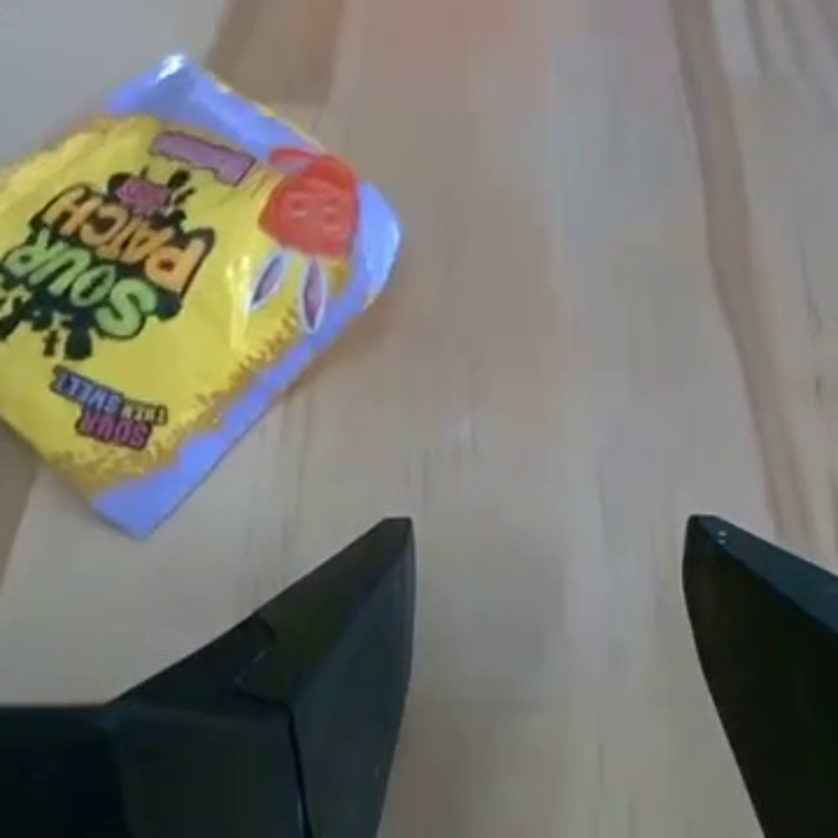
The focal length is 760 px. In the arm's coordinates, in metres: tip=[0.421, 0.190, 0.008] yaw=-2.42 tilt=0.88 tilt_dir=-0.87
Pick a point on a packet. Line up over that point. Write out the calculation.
Packet: pixel (129, 257)
Going straight down, the gripper lands at: (553, 581)
Error right in the image ~ -0.073 m
Error up in the image ~ 0.049 m
Image right, in the arm's axes = (cos(yaw), sin(yaw)) = (cos(-2.42), sin(-2.42)) = (-0.751, -0.661)
Image up, in the arm's axes = (-sin(yaw), cos(yaw)) = (0.661, -0.751)
Move = error right * image right + error up * image up = -0.073 * (-0.751, -0.661) + 0.049 * (0.661, -0.751) = (0.087, 0.011) m
Target = tip + move = (0.421, 0.190) + (0.087, 0.011) = (0.508, 0.201) m
Distance to move = sqrt(0.087**2 + 0.011**2) = 0.088 m
Lined up before moving (within 0.02 m)? 0.088 >= 0.02, so no
